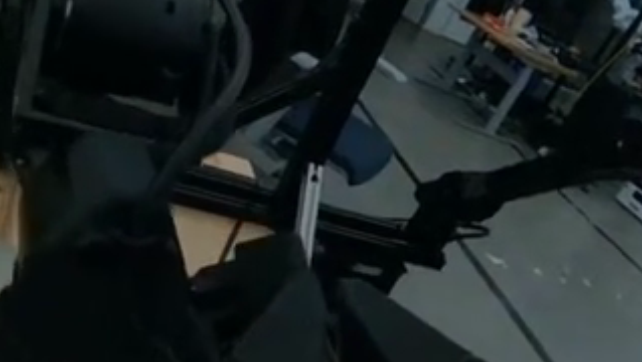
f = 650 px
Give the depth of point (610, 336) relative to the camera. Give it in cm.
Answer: 331.2
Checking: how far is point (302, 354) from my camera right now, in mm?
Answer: 75
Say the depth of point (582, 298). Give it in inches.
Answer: 141.5
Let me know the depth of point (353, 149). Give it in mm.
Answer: 2360
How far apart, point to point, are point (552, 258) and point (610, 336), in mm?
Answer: 686
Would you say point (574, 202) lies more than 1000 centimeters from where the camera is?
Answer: no
